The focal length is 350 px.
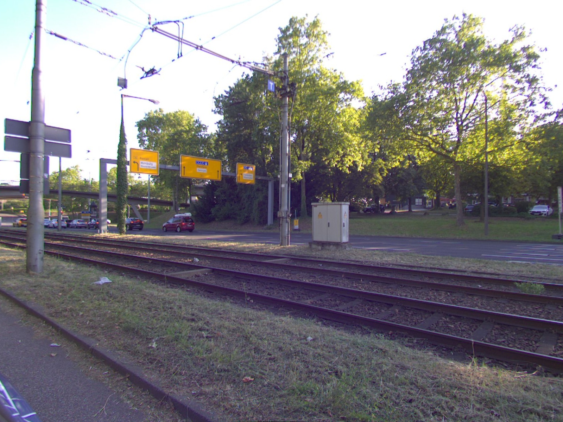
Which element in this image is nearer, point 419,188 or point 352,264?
point 352,264

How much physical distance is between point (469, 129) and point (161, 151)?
43431 millimetres

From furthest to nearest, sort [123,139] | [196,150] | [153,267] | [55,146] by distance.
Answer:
[196,150], [123,139], [153,267], [55,146]

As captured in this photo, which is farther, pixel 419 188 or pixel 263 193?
pixel 419 188

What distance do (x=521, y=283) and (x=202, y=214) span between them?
151 feet

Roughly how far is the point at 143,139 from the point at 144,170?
40226 millimetres

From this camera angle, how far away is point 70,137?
8.91 m

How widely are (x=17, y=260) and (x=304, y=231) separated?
27.1 meters

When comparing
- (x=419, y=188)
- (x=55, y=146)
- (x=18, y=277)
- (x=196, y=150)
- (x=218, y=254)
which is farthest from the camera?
(x=419, y=188)

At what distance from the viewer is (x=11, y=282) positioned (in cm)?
718

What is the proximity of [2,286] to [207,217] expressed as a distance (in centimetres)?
4368

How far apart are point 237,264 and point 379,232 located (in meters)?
22.3

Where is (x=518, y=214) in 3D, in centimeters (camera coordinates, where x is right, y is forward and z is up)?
(2892, 4306, -39)

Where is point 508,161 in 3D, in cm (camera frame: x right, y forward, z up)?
(1889, 2932, 399)

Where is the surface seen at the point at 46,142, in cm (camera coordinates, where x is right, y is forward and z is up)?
(-582, 863, 164)

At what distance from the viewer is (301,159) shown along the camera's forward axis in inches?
1566

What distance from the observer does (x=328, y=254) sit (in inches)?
486

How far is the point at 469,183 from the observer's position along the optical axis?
3680cm

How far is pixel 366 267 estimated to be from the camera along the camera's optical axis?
10.1 metres

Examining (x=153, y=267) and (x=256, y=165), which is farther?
(x=256, y=165)

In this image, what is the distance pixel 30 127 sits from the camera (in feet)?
26.9

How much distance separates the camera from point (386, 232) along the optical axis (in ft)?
100

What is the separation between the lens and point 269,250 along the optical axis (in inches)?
557
